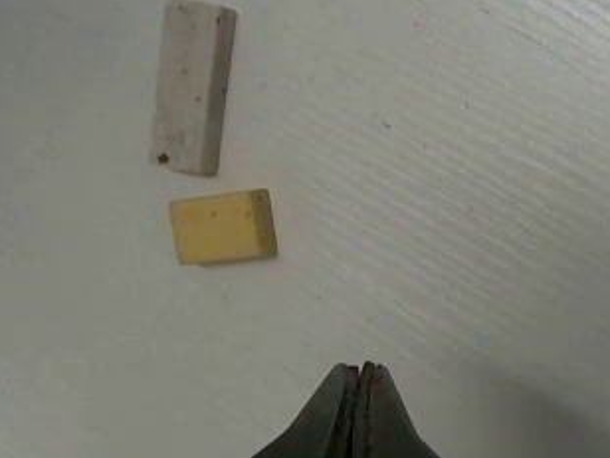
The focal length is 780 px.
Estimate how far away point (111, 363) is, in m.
0.297
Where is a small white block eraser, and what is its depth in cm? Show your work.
Pixel: (199, 30)
Endpoints: (180, 172), (201, 3)
Size in the image = sqrt((201 - 180)^2 + (172 - 3)^2) = 170 px
Physical size ≈ 5.4 cm
Distance from the camera = focal length * physical size / size in the image = 780 * 5.4 / 170 = 24.8 cm
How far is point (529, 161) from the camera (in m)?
0.229
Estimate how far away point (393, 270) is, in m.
0.250
